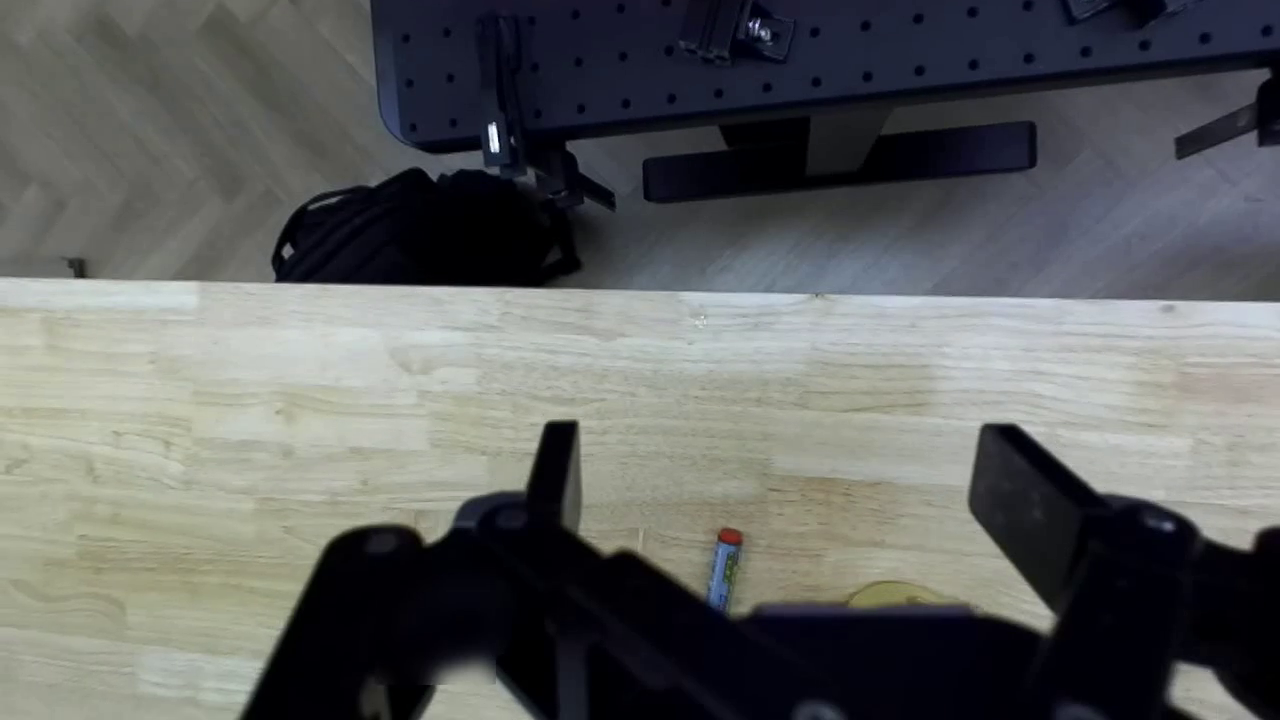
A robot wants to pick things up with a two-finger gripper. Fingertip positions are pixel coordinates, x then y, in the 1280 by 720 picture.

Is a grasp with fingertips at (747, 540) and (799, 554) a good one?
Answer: No

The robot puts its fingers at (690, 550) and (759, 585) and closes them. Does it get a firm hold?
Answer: Yes

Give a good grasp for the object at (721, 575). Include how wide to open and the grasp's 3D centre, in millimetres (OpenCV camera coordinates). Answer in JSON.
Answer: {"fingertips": [[703, 553], [751, 563]], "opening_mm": 38, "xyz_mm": [64, 151, 568]}

